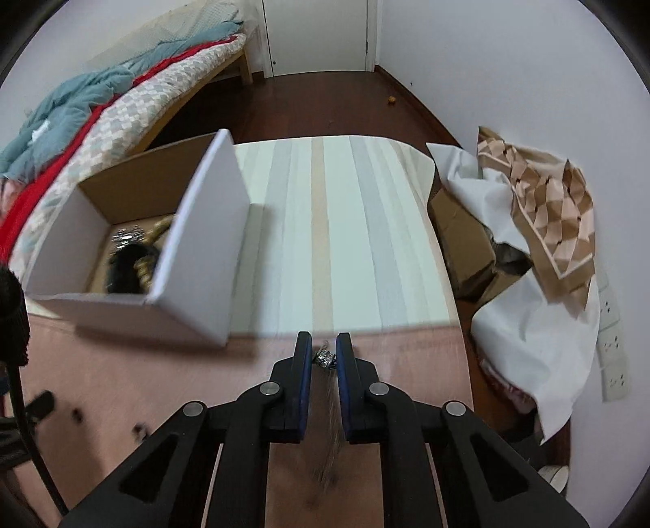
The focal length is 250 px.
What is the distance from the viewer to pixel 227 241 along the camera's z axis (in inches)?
5.71

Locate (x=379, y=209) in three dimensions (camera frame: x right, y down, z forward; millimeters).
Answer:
(43, -51, 186)

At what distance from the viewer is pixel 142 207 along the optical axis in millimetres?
181

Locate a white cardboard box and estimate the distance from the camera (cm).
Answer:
(195, 260), 10.5 cm

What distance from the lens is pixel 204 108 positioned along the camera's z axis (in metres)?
1.331

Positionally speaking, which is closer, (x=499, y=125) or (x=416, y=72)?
(x=499, y=125)

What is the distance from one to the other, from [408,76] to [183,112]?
1589 millimetres

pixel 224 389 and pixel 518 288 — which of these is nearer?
pixel 224 389

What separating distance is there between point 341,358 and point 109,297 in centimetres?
10.3

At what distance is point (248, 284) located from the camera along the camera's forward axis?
158 millimetres

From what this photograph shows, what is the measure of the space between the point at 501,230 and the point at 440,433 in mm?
585

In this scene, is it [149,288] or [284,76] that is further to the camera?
[284,76]

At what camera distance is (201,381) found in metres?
0.128

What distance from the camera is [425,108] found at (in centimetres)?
105.3

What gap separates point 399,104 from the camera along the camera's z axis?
122.1 centimetres

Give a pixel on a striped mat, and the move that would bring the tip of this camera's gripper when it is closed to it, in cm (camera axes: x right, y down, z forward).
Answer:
[345,244], offset (1.4, -5.8, 4.2)

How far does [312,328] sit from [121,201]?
20.9cm

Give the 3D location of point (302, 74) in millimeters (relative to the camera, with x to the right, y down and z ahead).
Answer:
(-171, -1660, 1577)

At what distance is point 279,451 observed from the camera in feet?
0.358
